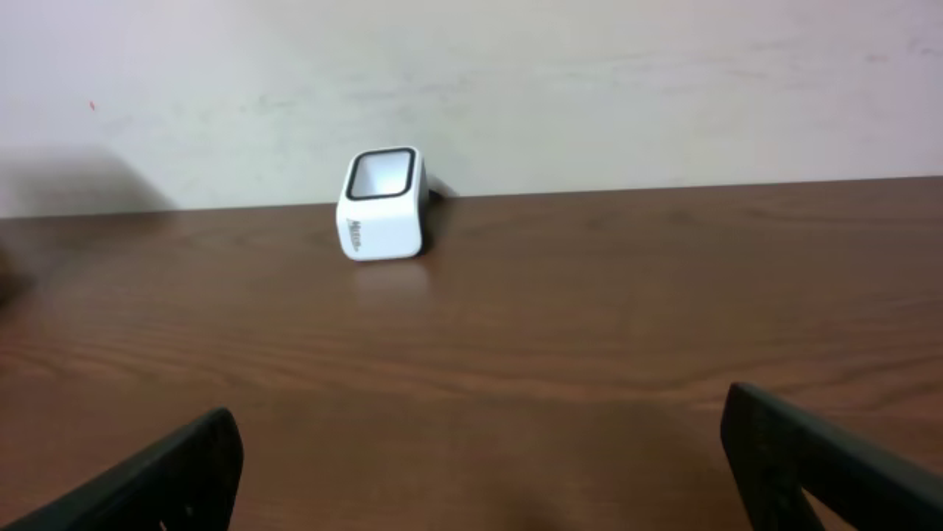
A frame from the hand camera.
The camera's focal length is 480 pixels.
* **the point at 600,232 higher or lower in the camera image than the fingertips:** higher
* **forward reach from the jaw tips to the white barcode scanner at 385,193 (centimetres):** 41
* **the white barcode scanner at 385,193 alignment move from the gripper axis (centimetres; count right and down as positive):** [-9, 7]
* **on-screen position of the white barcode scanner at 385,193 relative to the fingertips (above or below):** above
